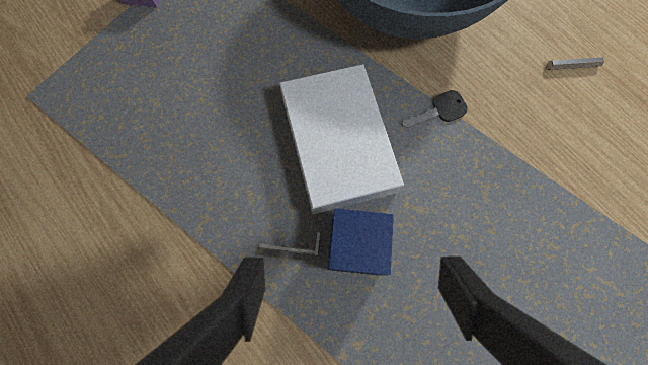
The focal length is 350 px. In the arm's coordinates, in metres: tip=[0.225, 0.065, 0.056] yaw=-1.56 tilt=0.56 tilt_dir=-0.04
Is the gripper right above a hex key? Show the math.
Hex key: pixel (295, 249)
Spot straight below the gripper: (336, 275)
Gap right in the picture ≈ -0.031 m
Gap up in the picture ≈ 0.018 m
Picture right, in the arm's axes = (cos(yaw), sin(yaw)) = (cos(-1.56), sin(-1.56)) = (0.011, -1.000)
Picture up, in the arm's axes = (-sin(yaw), cos(yaw)) = (1.000, 0.011)
Move = gap right × picture right + gap up × picture up = -0.031 × (0.011, -1.000) + 0.018 × (1.000, 0.011) = (0.018, 0.031) m
New position = tip + move = (0.225, 0.065) + (0.018, 0.031) = (0.243, 0.096) m
Distance to move = √(0.018² + 0.031²) = 0.036 m
Lined up (within 0.02 m)? 0.036 ≥ 0.02, so no
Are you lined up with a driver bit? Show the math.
Driver bit: pixel (575, 63)
Spot straight below the gripper: (336, 275)
Gap right in the picture ≈ 0.211 m
Gap up in the picture ≈ 0.180 m
Picture right, in the arm's axes = (cos(yaw), sin(yaw)) = (cos(-1.56), sin(-1.56)) = (0.011, -1.000)
Picture up, in the arm's axes = (-sin(yaw), cos(yaw)) = (1.000, 0.011)
Move = gap right × picture right + gap up × picture up = 0.211 × (0.011, -1.000) + 0.180 × (1.000, 0.011) = (0.182, -0.209) m
New position = tip + move = (0.225, 0.065) + (0.182, -0.209) = (0.407, -0.144) m
Distance to move = √(0.182² + (-0.209)²) = 0.277 m
Lined up (within 0.02 m)? 0.277 ≥ 0.02, so no
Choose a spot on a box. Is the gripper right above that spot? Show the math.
Box: pixel (340, 139)
Spot straight below the gripper: (336, 275)
Gap right in the picture ≈ 0.003 m
Gap up in the picture ≈ 0.099 m
Picture right, in the arm's axes = (cos(yaw), sin(yaw)) = (cos(-1.56), sin(-1.56)) = (0.011, -1.000)
Picture up, in the arm's axes = (-sin(yaw), cos(yaw)) = (1.000, 0.011)
Move = gap right × picture right + gap up × picture up = 0.003 × (0.011, -1.000) + 0.099 × (1.000, 0.011) = (0.099, -0.002) m
New position = tip + move = (0.225, 0.065) + (0.099, -0.002) = (0.324, 0.063) m
Distance to move = √(0.099² + (-0.002)²) = 0.099 m
Lined up (within 0.02 m)? 0.099 ≥ 0.02, so no
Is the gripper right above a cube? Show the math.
Cube: pixel (360, 242)
Spot straight below the gripper: (336, 275)
Gap right in the picture ≈ 0.014 m
Gap up in the picture ≈ 0.021 m
Picture right, in the arm's axes = (cos(yaw), sin(yaw)) = (cos(-1.56), sin(-1.56)) = (0.011, -1.000)
Picture up, in the arm's axes = (-sin(yaw), cos(yaw)) = (1.000, 0.011)
Move = gap right × picture right + gap up × picture up = 0.014 × (0.011, -1.000) + 0.021 × (1.000, 0.011) = (0.021, -0.014) m
New position = tip + move = (0.225, 0.065) + (0.021, -0.014) = (0.246, 0.051) m
Distance to move = √(0.021² + (-0.014)²) = 0.025 m
Lined up (within 0.02 m)? 0.025 ≥ 0.02, so no
